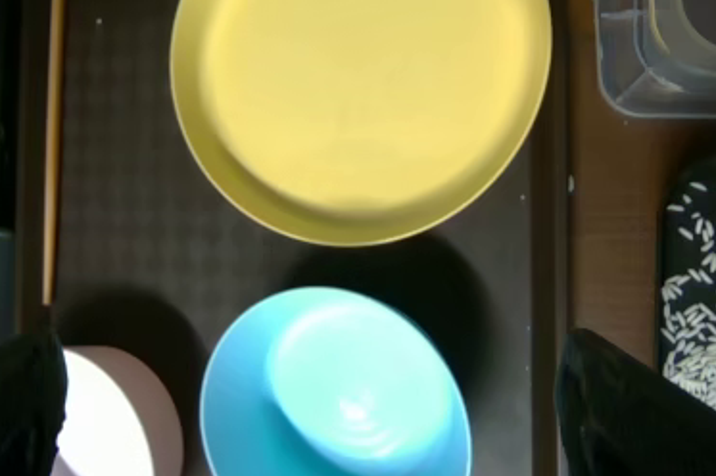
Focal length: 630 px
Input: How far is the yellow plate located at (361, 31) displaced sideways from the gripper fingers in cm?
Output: Right: 2.7 cm.
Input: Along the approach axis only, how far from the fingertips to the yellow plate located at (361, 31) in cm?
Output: 23.2 cm.
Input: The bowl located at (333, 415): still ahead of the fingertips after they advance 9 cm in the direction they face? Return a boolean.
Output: True
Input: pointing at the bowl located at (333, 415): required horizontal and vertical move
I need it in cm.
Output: Right: 1.3 cm, down: 17.1 cm.
